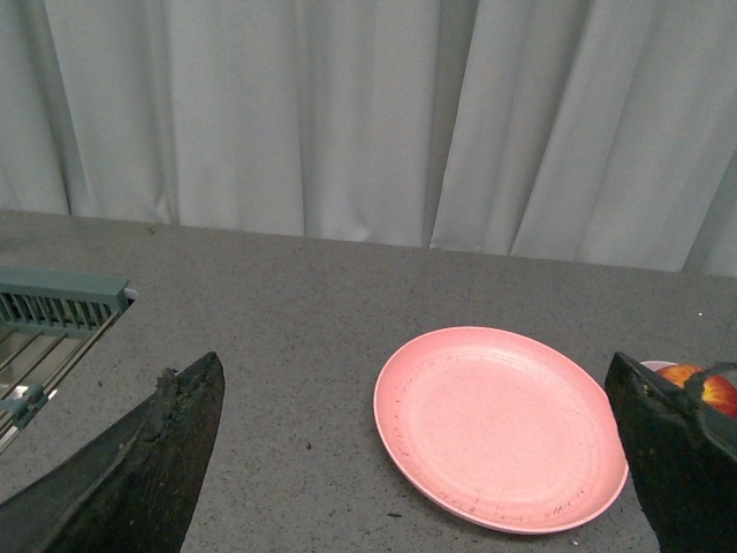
- Is the plate at (500, 429) sitting left or right of the fingertips?
A: right
B: left
- A: right
- What direction, left or right, puts the gripper in line with the apple?
A: left
B: right
- B: right
- How far in front of the tool tip does the plate at (500, 429) sit along the approach axis, ignoring sideways offset?
A: 0.81m
B: 0.42m
C: 1.53m
D: 0.22m
- D: 0.22m
- How much more forward travel do the fingers need to be level with the apple?
A: 0.21m
B: 0.38m
- A: 0.21m
- Which way, up or down in its own camera frame, should the end effector shift to point directly at the apple?
A: down
B: up
- A: down
- How much up-down offset separates the plate at (500, 429) from the TCP's approach line in the tool frame?
A: up 0.27m
B: down 0.27m
- B: down 0.27m
